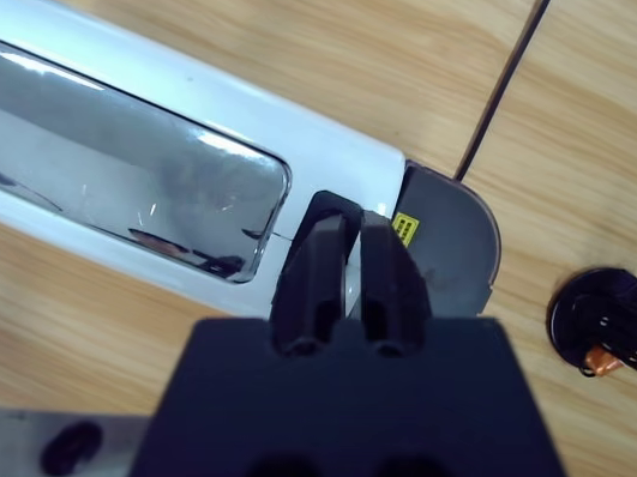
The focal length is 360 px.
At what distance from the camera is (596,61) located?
316mm

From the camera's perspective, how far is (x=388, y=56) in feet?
1.074

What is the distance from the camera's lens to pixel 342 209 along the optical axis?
5.06 inches

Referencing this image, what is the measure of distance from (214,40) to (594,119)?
0.368 m

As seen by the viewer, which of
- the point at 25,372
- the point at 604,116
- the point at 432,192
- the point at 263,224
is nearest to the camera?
the point at 263,224

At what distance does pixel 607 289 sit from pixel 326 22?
0.377 meters

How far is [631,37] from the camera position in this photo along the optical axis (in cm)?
31.1

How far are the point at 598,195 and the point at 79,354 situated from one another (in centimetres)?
54.7

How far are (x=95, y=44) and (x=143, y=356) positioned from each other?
322 mm

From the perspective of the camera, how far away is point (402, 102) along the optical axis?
33.2 centimetres

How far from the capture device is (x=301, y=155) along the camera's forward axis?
131 mm

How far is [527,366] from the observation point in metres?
0.361

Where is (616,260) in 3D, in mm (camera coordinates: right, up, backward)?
(306, -23, -341)

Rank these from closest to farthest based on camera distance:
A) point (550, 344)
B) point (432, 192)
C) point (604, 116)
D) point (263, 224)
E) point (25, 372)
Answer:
1. point (263, 224)
2. point (432, 192)
3. point (604, 116)
4. point (550, 344)
5. point (25, 372)

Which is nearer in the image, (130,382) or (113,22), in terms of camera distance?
(113,22)

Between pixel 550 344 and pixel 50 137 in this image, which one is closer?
pixel 50 137

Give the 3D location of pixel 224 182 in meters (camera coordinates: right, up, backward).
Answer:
(-0.033, 0.020, -0.129)

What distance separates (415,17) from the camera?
321 millimetres

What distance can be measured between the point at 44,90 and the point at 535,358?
1.431 feet

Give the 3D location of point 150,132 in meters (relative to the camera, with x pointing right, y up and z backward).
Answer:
(-0.058, 0.037, -0.129)

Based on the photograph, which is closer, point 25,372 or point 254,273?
point 254,273

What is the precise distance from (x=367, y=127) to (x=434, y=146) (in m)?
0.067

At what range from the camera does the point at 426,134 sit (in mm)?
335
